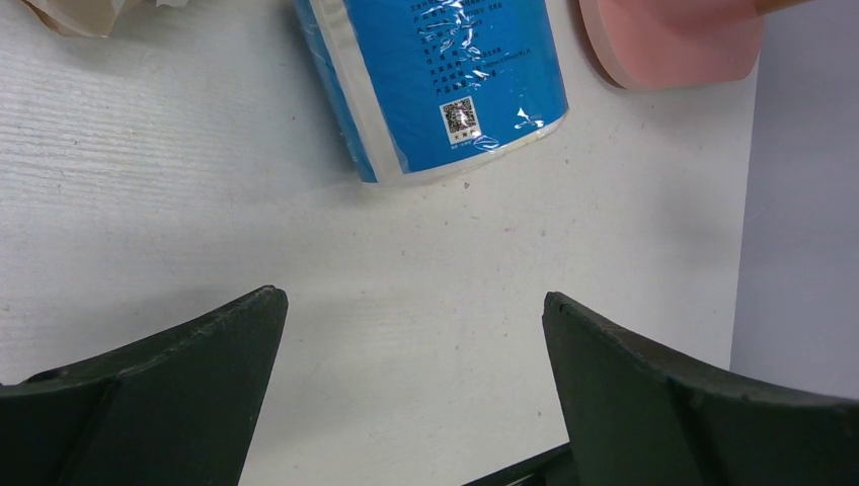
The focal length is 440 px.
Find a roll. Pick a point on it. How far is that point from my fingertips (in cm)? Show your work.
Where the fingertips would meet: pixel (412, 298), depth ~ 14.9 cm
Roll: pixel (440, 70), depth ~ 16.5 cm
Forward = object depth - fingertip depth = 16.5 - 14.9 = 1.6 cm
Right of the fingertips ~ 1.0 cm
Down from the fingertips ~ -8.4 cm
Straight-line distance = sqrt(forward**2 + right**2 + down**2) = sqrt(1.6**2 + 1.0**2 + (-8.4)**2) = 8.6 cm
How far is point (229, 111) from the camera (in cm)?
20.9
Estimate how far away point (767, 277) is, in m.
0.643
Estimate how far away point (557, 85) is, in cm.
19.3
